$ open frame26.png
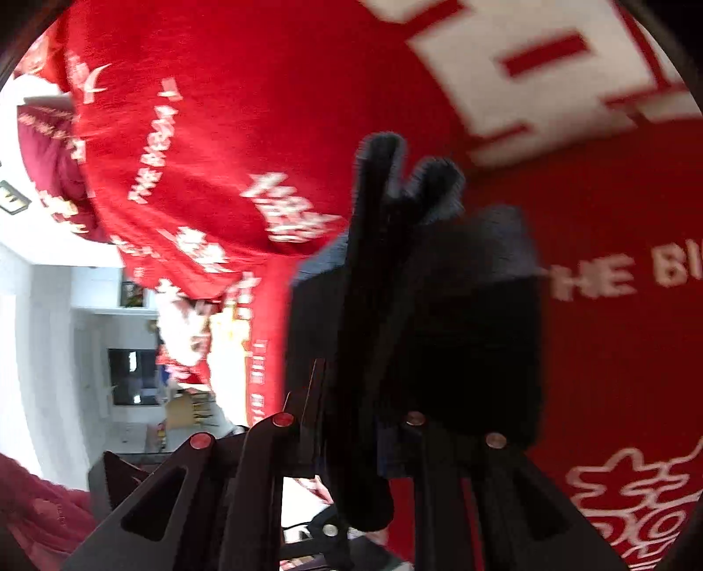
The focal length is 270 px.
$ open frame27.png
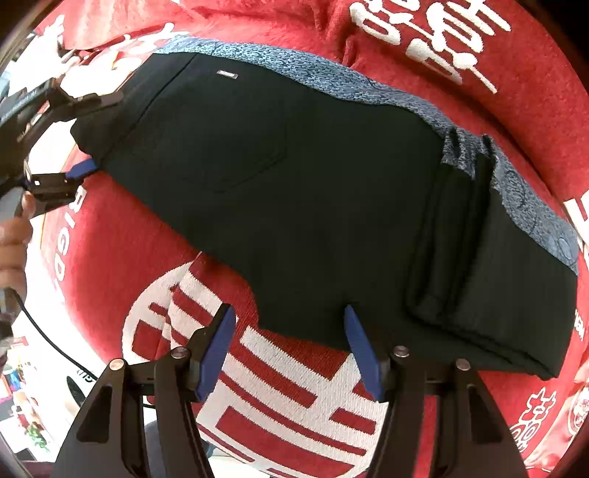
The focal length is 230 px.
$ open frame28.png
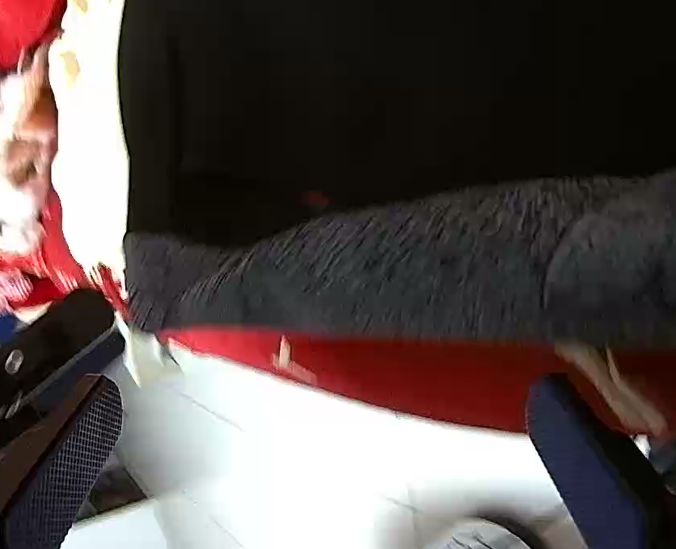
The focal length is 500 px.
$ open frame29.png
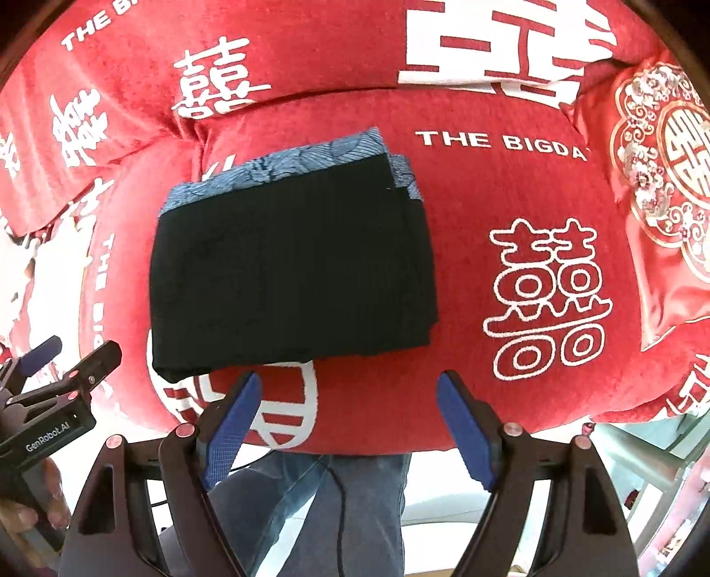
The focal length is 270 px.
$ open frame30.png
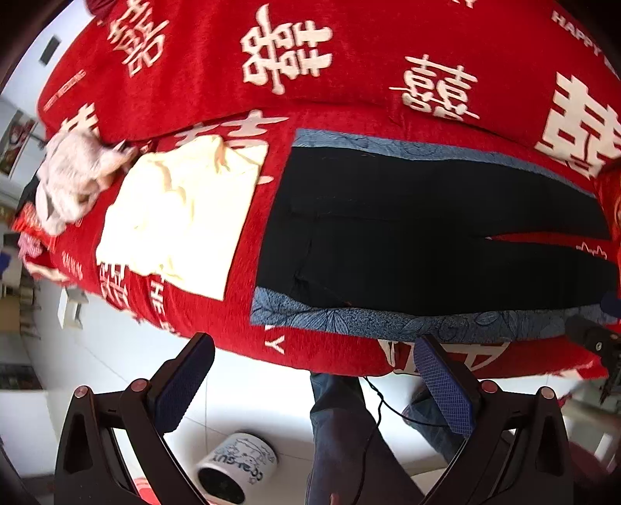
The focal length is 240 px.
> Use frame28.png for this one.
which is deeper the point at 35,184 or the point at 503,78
the point at 35,184
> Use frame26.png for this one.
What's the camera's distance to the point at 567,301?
5.6 in
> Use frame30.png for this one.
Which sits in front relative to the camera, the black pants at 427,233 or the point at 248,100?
the black pants at 427,233
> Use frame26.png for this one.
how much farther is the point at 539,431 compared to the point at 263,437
2.9 in
